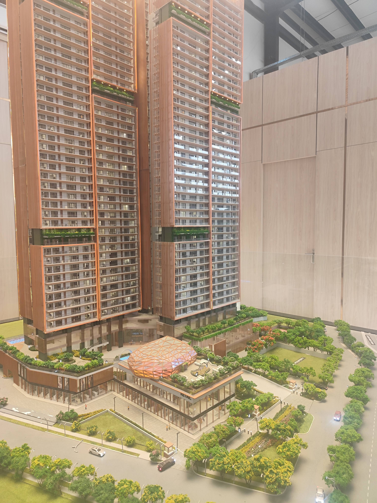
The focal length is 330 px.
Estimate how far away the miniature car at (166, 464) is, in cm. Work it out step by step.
Edge pixels: (157, 469), (174, 459)
Real size ≈ 6.5 cm
Size in pixels = √((174 - 157)² + (469 - 459)²) = 20 px
Distance = focal length × real size / size in pixels = 330 × 6.5 / 20 = 107.2 cm
